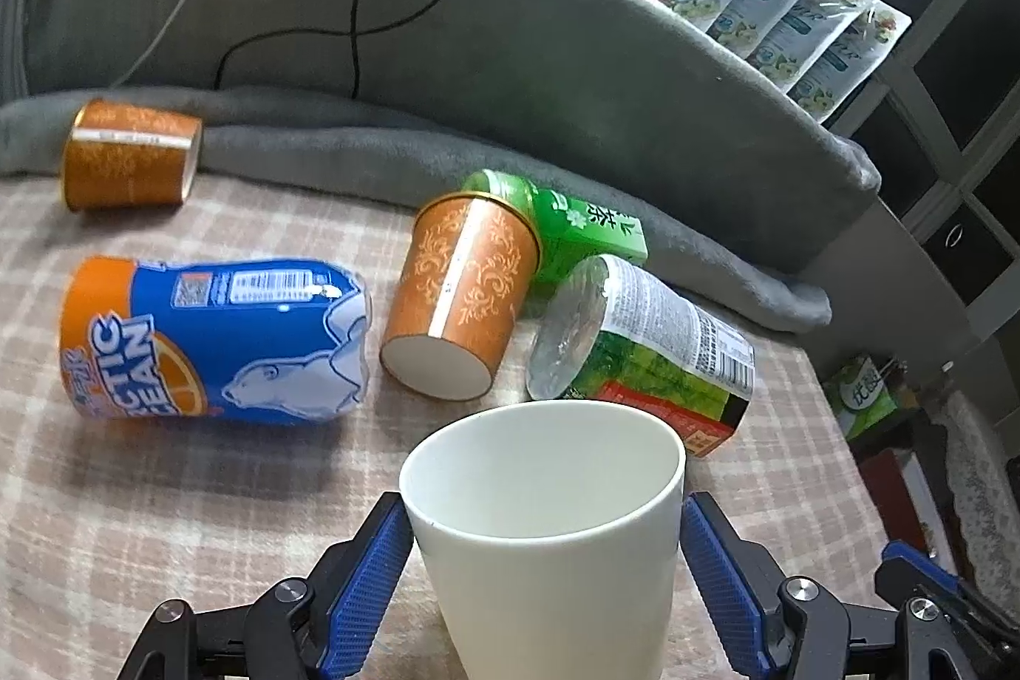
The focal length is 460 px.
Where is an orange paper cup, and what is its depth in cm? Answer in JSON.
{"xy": [471, 262], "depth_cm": 19.1}
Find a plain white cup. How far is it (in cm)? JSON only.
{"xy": [541, 509], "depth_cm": 14.9}
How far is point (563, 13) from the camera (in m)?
0.22
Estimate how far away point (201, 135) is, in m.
0.19
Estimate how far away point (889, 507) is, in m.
0.56
